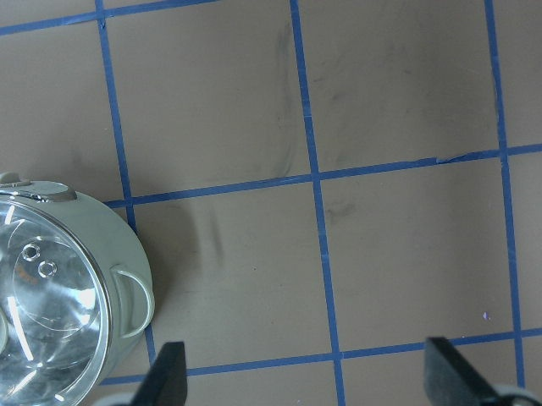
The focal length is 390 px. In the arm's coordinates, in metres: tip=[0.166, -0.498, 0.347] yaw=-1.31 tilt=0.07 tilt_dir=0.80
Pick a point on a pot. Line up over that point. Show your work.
Pot: pixel (78, 299)
Spot straight below the gripper: (293, 240)
Gap right in the image ≈ -0.234 m
Gap up in the image ≈ -0.051 m
Image right, in the arm's axes = (cos(yaw), sin(yaw)) = (cos(-1.31), sin(-1.31)) = (0.258, -0.966)
Image up, in the arm's axes = (-sin(yaw), cos(yaw)) = (0.966, 0.258)
Move = gap right * image right + gap up * image up = -0.234 * (0.258, -0.966) + (-0.051) * (0.966, 0.258) = (-0.110, 0.213) m
Goal = tip + move = (0.166, -0.498) + (-0.110, 0.213) = (0.056, -0.285) m
Length of the move = sqrt((-0.110)^2 + 0.213^2) = 0.240 m
Lined up already (within 0.02 m)? 0.240 >= 0.02, so no
